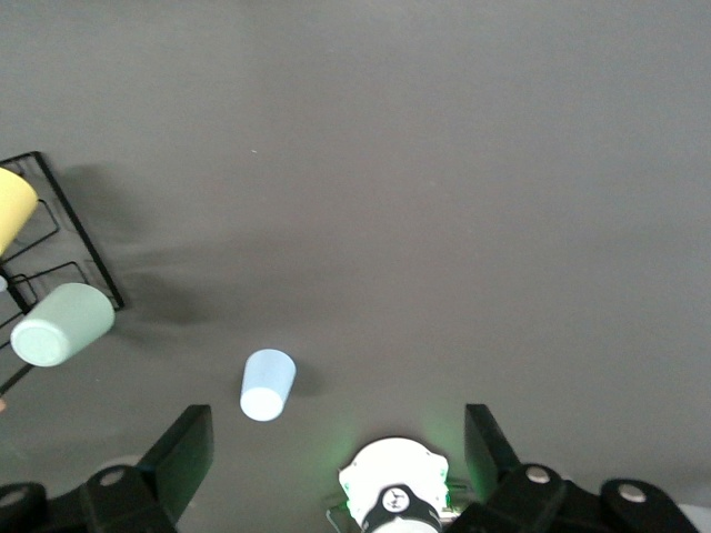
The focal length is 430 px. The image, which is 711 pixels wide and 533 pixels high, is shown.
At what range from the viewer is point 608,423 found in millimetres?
750

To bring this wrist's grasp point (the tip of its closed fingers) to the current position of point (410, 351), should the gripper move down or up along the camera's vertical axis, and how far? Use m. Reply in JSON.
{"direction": "down", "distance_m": 0.069}

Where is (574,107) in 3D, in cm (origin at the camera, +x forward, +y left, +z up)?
(53.6, -27.2, 20.3)

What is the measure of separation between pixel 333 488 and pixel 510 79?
2.352 ft

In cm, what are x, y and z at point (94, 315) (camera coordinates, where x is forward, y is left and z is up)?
(50.9, 31.4, -5.7)

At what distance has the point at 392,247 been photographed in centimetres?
59.8

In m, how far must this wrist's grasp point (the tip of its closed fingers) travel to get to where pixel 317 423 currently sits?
0.589

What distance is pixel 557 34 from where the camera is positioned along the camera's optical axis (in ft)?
1.649

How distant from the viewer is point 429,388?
69.8cm

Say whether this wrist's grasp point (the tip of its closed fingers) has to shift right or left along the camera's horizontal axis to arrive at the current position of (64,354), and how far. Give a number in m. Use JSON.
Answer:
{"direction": "left", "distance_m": 0.304}

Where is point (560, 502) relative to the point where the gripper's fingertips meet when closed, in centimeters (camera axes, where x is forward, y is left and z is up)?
(-6.7, -5.7, 0.7)

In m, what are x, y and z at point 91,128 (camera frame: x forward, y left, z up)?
(0.517, 0.324, 0.170)

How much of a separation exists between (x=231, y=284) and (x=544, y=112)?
47.3 cm

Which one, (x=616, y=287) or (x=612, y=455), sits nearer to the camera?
(x=616, y=287)

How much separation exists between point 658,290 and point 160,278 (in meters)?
0.734

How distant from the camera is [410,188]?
0.567 meters

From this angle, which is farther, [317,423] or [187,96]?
[317,423]

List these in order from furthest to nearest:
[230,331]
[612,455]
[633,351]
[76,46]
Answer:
1. [612,455]
2. [633,351]
3. [230,331]
4. [76,46]

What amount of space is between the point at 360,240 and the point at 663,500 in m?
0.510

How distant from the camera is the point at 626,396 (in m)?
0.728

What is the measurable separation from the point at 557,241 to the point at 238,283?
0.456 m

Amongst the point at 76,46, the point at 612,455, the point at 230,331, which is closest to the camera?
the point at 76,46

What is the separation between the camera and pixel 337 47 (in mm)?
496

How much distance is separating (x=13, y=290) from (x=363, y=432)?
0.562 meters

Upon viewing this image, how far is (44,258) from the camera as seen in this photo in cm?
57.8

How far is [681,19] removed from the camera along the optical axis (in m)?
0.503

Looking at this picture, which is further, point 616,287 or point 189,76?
point 616,287
